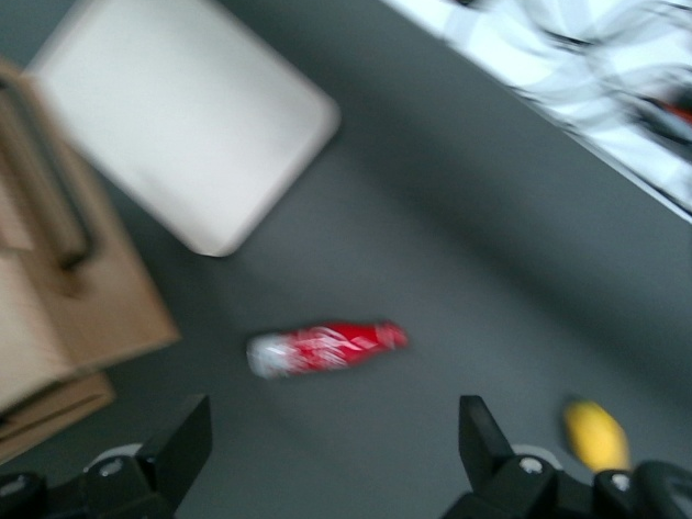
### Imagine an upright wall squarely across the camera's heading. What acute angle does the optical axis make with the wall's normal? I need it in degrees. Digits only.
84

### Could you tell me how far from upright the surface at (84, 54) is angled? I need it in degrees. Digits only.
90

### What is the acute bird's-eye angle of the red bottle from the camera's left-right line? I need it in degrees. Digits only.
11

